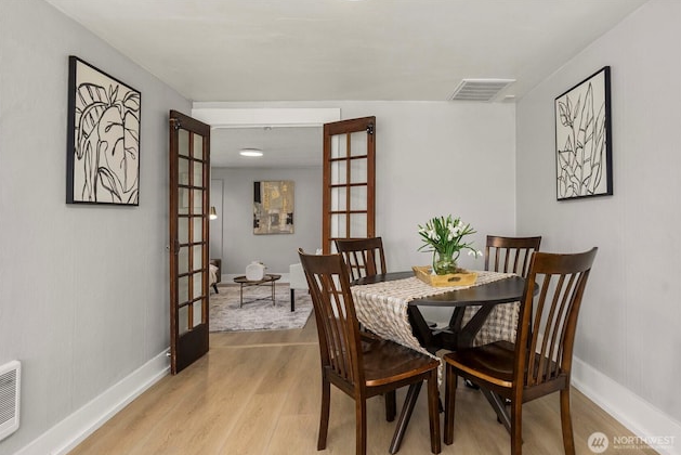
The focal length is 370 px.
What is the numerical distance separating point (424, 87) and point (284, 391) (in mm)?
2738

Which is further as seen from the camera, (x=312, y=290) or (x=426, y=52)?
(x=426, y=52)

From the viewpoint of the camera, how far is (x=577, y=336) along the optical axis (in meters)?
2.73

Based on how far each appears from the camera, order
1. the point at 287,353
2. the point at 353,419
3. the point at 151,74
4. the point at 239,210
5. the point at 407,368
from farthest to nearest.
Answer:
the point at 239,210 > the point at 287,353 > the point at 151,74 > the point at 353,419 > the point at 407,368

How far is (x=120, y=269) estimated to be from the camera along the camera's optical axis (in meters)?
2.57

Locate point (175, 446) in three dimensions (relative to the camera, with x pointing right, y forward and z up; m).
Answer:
(-0.89, 2.01, -1.19)

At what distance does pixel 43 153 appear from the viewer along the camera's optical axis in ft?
6.31

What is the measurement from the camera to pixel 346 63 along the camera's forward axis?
2.75 meters

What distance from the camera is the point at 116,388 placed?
2.46 m

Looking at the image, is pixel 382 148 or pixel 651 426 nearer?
pixel 651 426

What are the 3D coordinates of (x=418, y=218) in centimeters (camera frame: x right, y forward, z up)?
(77, 365, 9)

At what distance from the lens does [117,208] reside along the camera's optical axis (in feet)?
8.31

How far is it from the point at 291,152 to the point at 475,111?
3430 millimetres

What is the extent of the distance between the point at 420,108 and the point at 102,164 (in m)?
2.76

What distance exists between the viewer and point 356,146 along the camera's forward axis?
3.65 m

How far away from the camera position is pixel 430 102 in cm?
365

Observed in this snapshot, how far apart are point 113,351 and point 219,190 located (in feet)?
19.2

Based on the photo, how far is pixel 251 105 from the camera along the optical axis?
3660 millimetres

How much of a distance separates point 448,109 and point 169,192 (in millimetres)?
2710

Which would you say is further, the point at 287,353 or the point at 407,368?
the point at 287,353

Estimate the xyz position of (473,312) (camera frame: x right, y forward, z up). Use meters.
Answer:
(0.86, 2.40, -0.55)

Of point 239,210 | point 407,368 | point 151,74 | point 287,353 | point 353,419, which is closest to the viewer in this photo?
point 407,368

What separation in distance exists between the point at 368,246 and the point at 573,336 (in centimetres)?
157
